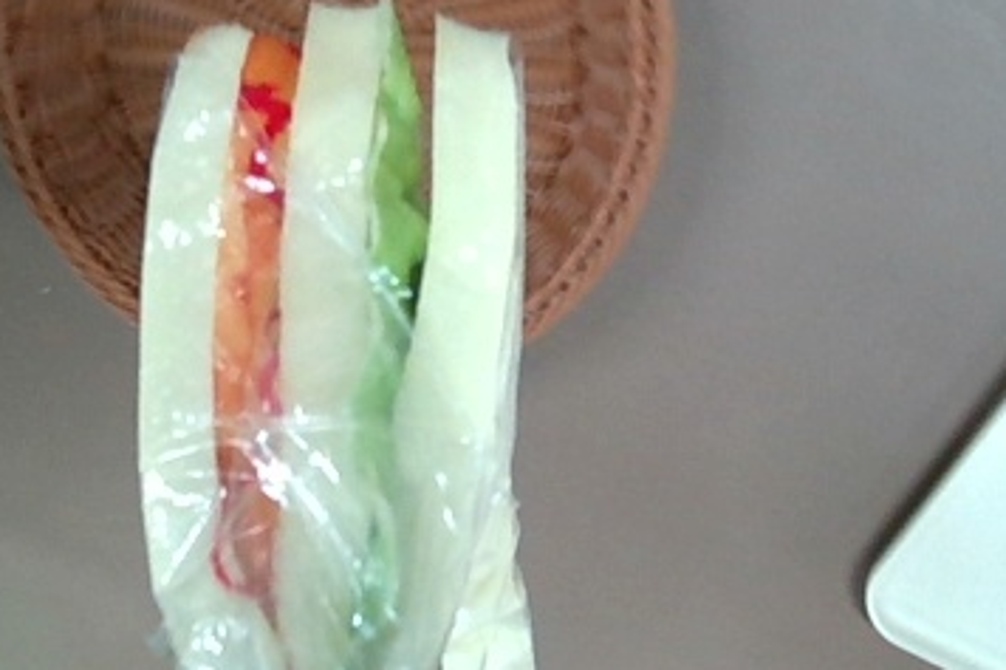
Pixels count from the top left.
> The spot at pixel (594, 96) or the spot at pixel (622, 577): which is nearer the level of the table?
The spot at pixel (622, 577) is lower.
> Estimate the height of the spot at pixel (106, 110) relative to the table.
Its height is 19 mm.
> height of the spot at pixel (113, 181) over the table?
It's 29 mm up.
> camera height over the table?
It's 500 mm up.
